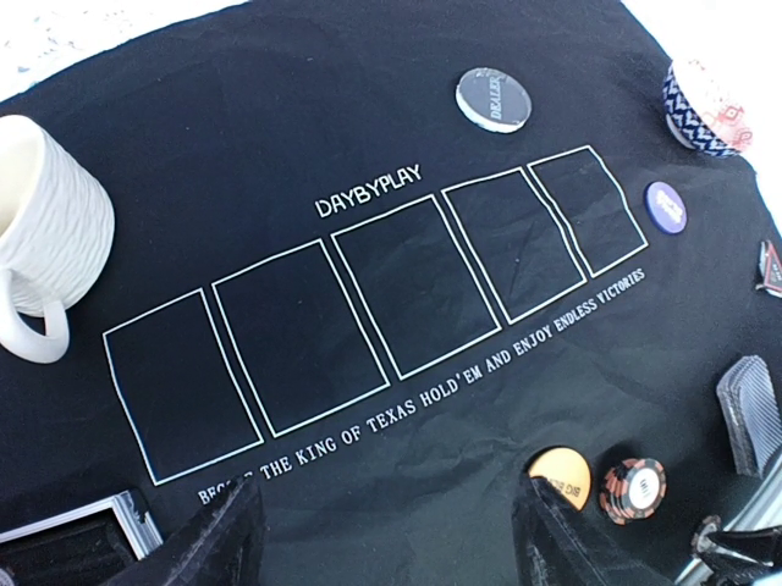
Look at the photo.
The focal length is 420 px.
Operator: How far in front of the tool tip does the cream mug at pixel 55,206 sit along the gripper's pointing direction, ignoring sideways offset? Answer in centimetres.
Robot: 10.1 cm
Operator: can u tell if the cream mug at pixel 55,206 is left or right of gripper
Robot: left
